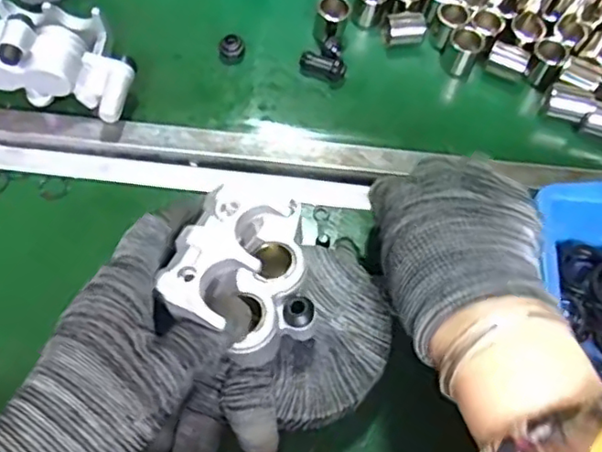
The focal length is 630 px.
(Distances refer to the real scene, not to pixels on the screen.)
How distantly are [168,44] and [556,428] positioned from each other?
375 millimetres

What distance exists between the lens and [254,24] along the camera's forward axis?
481 millimetres

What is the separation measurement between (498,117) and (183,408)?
31.7 centimetres

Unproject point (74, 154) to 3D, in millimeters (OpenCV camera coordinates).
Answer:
(-154, -49, 426)

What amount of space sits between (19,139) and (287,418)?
0.262 meters

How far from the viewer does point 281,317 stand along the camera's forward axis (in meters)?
0.322

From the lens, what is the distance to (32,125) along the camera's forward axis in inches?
16.90

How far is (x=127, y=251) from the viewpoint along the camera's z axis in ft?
0.973

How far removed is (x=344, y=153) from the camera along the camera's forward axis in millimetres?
428

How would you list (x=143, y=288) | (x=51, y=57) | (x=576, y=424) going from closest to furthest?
(x=576, y=424) < (x=143, y=288) < (x=51, y=57)

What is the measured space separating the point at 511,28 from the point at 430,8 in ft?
0.205

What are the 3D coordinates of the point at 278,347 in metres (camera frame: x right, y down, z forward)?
(-0.012, 0.065, 0.335)

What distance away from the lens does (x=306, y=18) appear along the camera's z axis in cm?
48.6

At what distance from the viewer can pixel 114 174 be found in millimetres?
426

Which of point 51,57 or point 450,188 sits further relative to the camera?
point 51,57

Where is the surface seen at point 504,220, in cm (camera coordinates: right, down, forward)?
(9.7, -0.3, 30.0)

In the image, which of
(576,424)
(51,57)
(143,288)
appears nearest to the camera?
(576,424)

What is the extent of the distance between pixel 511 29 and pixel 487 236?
0.246m

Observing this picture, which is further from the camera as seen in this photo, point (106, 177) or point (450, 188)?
point (106, 177)

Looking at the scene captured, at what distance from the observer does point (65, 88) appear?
402mm

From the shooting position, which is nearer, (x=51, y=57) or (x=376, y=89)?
(x=51, y=57)

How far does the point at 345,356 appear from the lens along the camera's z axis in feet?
1.129

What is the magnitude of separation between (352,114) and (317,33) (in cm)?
7.1
